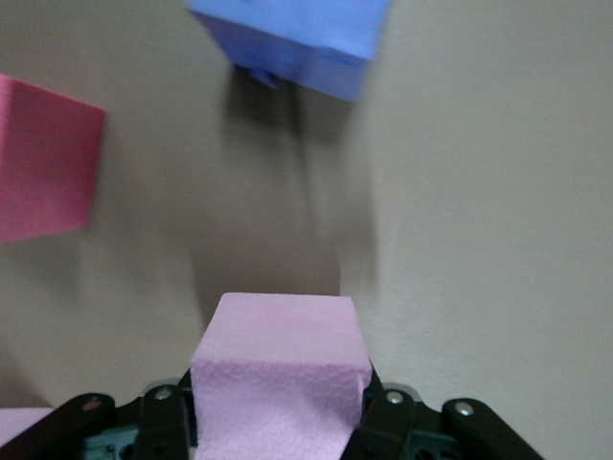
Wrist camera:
### Given the red block at x=43, y=158 and the pink block at x=281, y=370, return the one farther from the camera.
red block

### I need to know: is the purple block at x=298, y=43 over 10 inches from the camera? Answer yes or no.
No.

### please estimate depth for point x=455, y=155
I need it in inches. Round it. Leave out the unit.
7

### Could you work out the distance between the purple block at x=298, y=43 and point x=413, y=87 (inches)? Round it. Leave out the unit.
3

### How far is it from the pink block at x=281, y=370 over to the red block at x=43, y=158 (inches)? Round it. Leave out the unit.
5

### Checking: how far is point x=413, y=87 from my camera right now (inches)? Round it. Leave out the unit.
7

